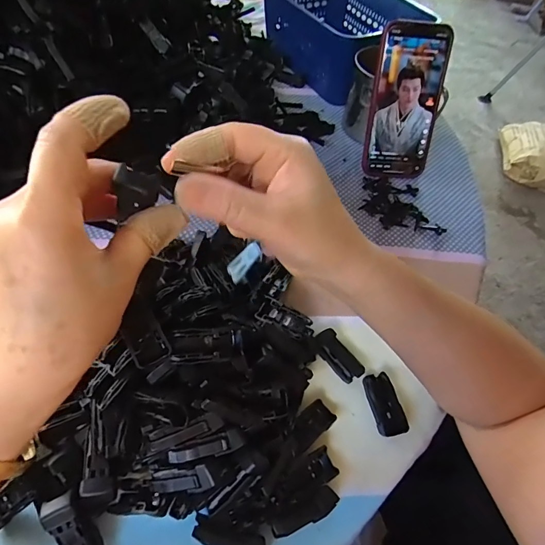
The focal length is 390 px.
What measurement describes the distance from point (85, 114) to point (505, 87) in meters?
2.867

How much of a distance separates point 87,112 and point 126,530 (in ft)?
0.807

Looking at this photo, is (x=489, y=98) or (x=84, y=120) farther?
(x=489, y=98)

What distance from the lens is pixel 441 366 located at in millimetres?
280

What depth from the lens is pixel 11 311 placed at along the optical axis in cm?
15.5

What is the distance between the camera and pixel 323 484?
26.4cm

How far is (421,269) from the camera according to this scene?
0.411 m

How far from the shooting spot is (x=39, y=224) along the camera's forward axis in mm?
150

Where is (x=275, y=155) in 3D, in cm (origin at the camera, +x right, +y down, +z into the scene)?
(0.2, -6.2, 21.0)

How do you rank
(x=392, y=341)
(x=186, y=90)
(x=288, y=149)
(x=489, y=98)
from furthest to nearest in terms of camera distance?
(x=489, y=98), (x=186, y=90), (x=392, y=341), (x=288, y=149)

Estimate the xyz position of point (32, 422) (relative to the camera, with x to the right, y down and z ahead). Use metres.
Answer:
(-0.103, 0.064, 0.169)

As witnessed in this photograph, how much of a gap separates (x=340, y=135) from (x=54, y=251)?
44.8 centimetres

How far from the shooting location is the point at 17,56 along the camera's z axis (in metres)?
0.367

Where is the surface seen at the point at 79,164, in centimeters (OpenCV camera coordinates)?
(-7.7, -4.3, 15.8)

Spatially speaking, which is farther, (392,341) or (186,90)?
(186,90)

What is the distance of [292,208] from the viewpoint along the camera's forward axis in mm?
198

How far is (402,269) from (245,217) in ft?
0.347

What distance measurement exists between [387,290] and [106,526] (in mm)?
231

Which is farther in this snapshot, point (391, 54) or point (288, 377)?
point (391, 54)

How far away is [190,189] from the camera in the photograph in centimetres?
18.2

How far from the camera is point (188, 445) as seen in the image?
0.760 feet

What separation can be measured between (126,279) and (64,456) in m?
0.154

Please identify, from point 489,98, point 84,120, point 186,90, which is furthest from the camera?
point 489,98
